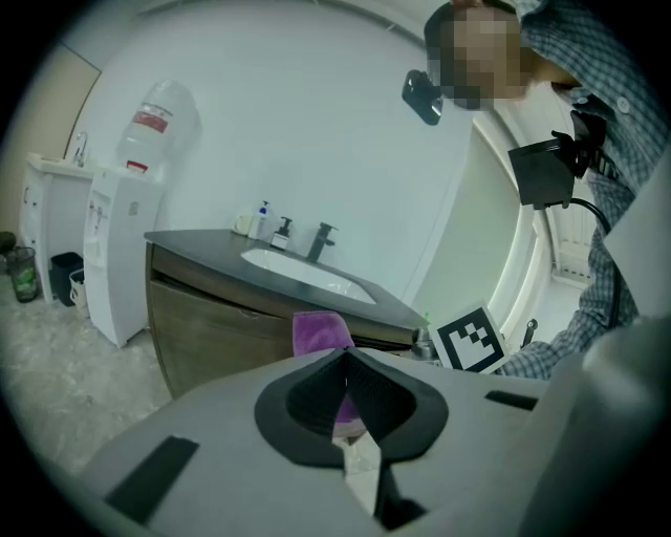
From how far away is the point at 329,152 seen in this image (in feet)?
2.223

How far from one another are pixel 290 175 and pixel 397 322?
745 mm

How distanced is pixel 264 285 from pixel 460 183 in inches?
59.46

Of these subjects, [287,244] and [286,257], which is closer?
[286,257]

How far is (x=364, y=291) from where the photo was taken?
64.0 centimetres

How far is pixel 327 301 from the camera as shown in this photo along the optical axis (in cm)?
33.2

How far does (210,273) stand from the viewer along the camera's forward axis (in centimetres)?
25.6

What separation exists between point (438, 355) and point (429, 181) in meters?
1.057

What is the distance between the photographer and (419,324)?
1.451 feet

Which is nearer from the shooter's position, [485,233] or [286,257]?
[286,257]

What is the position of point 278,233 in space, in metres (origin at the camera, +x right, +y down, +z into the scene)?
(-0.272, -0.157, 0.666)

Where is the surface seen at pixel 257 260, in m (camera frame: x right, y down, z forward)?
(-0.284, -0.028, 0.510)

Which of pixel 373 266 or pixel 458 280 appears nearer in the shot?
pixel 373 266

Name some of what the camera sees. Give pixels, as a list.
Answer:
- dark bin [64, 275]
- water dispenser [114, 252]

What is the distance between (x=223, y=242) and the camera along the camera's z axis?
41.6cm

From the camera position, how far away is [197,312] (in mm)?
266

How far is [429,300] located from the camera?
119.6cm

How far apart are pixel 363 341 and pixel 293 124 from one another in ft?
3.173
